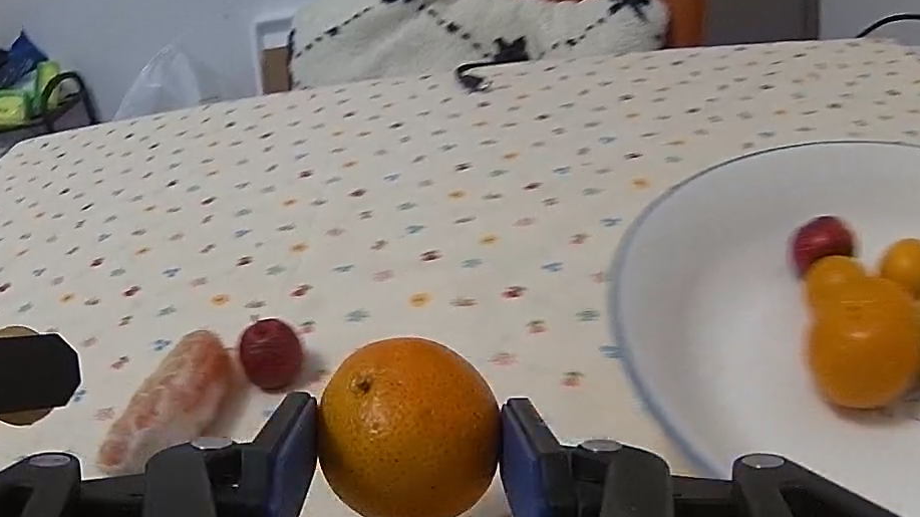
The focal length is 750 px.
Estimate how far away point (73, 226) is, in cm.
40.5
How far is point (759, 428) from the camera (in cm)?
19.8
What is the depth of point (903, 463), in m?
0.172
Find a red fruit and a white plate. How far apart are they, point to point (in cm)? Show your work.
Red fruit: pixel (271, 350), depth: about 25.3 cm
White plate: pixel (705, 287), depth: about 23.8 cm
Difference in the image plane: about 14.9 cm
Depth difference = 25.3 - 23.8 = 1.5 cm
Total distance = sqrt(difference in the image plane^2 + depth difference^2) = sqrt(14.9^2 + 1.5^2) = 15.0 cm
